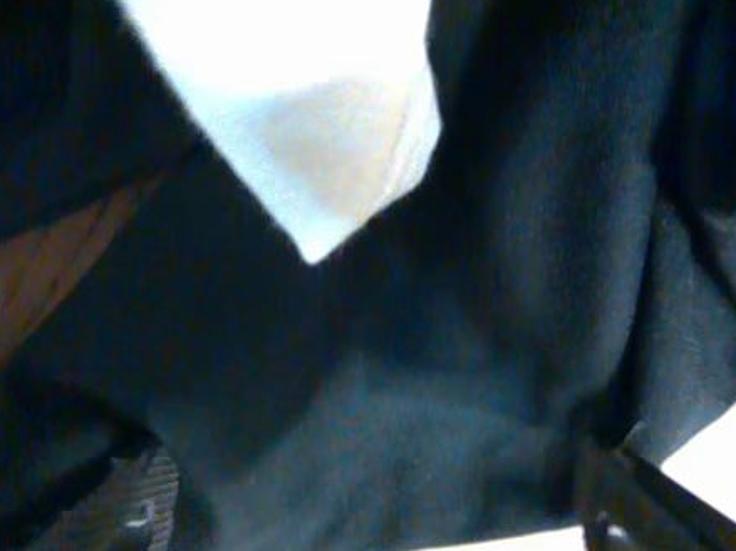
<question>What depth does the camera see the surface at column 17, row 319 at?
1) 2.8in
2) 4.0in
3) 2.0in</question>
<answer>2</answer>
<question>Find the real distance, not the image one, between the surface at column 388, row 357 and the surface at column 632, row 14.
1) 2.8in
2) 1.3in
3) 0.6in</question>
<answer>1</answer>
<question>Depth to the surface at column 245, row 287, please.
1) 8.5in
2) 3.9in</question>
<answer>2</answer>
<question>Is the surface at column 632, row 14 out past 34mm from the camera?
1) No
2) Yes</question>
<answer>2</answer>
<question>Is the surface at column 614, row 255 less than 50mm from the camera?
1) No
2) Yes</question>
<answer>1</answer>
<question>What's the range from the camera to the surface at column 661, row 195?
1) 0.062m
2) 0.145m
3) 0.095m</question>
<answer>3</answer>
